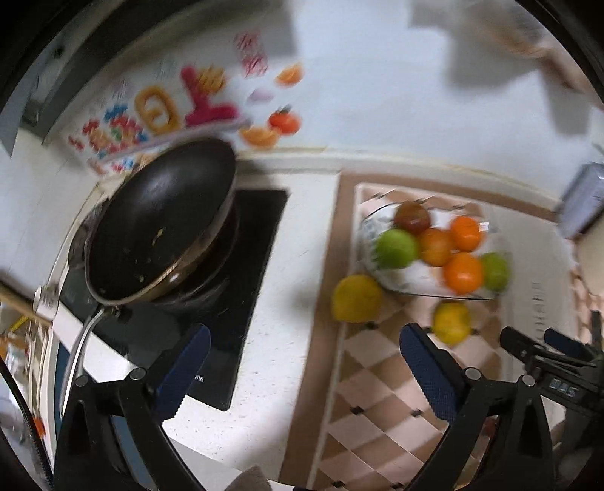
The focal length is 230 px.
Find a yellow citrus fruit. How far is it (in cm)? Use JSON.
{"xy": [357, 294], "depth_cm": 26.7}
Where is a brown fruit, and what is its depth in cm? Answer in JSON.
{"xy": [412, 217], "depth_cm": 30.5}
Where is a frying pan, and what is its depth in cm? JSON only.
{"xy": [151, 234], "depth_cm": 36.1}
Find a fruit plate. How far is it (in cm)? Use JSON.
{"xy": [418, 278], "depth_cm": 31.4}
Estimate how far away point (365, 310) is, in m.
0.26
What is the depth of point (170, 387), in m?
0.06
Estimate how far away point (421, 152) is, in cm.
37.3
